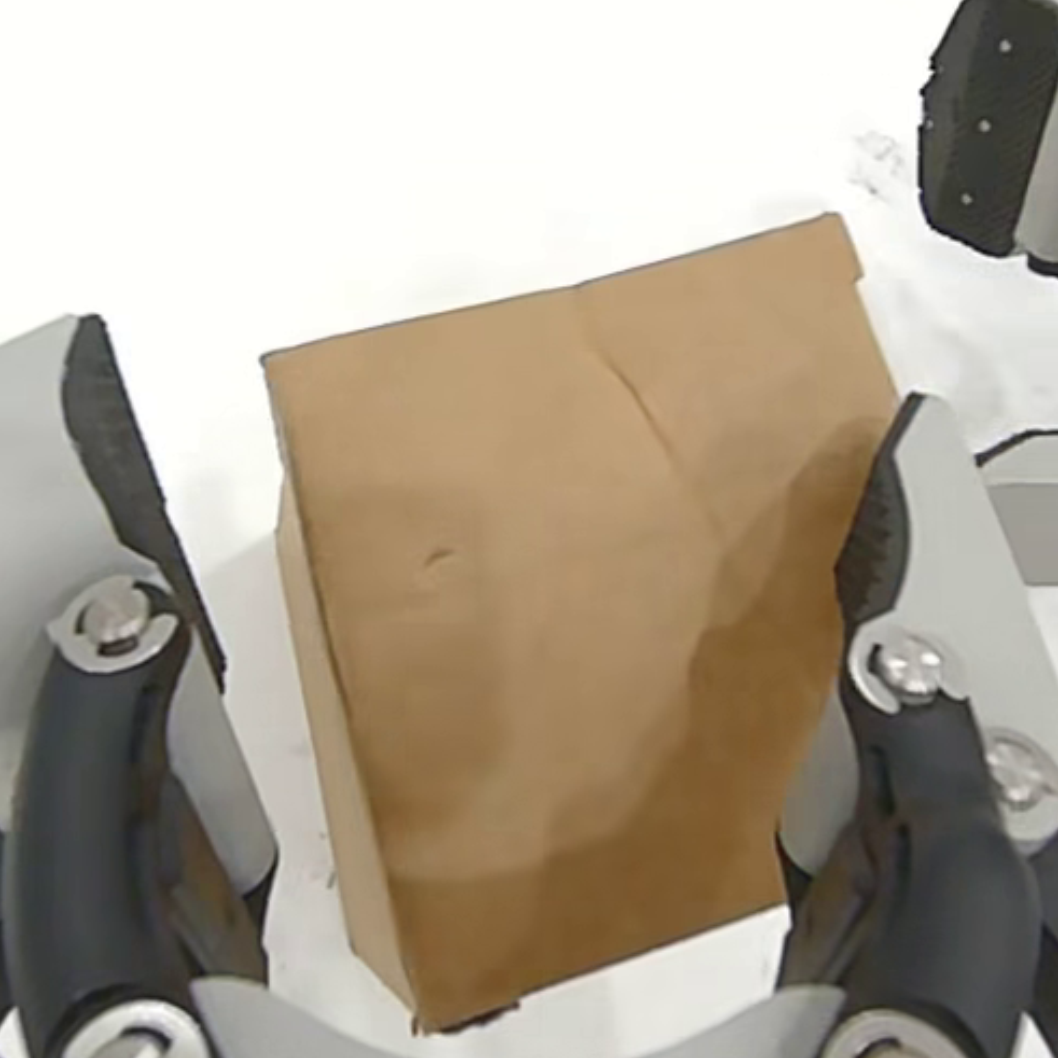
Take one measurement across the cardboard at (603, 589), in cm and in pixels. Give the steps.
Real span ≈ 8.0 cm
Edge pixels: (531, 296), (689, 934)
Span in the image = √((689 − 531)² + (934 − 296)²) = 657 px
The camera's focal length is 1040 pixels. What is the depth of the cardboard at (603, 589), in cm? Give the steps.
Depth = focal length × real span / span in the image = 1040 × 8.0 / 657 = 12.7 cm
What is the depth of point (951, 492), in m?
0.106
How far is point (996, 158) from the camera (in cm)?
22.5
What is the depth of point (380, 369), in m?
0.126
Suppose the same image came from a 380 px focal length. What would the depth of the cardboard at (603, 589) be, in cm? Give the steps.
Depth = focal length × real span / span in the image = 380 × 8.0 / 657 = 4.6 cm
